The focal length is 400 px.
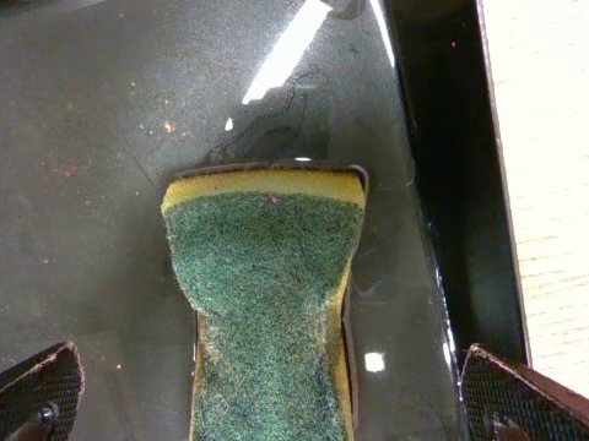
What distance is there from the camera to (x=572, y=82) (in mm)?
128

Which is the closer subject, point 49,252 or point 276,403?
point 276,403

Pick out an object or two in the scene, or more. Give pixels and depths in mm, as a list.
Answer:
- glossy black tray [41, 146]: 122 mm

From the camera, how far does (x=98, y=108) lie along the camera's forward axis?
4.74 inches

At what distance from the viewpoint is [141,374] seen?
0.467 ft

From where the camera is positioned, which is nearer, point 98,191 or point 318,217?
point 318,217

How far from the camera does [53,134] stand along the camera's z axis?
0.121 meters

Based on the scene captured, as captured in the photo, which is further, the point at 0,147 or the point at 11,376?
the point at 0,147

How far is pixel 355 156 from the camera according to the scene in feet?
0.417

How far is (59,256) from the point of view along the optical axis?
131 mm

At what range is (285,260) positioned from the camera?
0.103 meters

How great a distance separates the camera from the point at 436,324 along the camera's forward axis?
0.141 metres

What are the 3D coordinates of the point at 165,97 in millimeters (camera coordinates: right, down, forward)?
(-40, -38, 121)

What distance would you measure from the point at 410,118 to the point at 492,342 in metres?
0.070

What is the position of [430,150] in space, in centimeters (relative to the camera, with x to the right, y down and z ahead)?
(4.0, -2.1, 12.0)

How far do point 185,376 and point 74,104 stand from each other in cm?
10.1

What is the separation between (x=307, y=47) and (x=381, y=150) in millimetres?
39

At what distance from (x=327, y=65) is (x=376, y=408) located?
0.122 metres
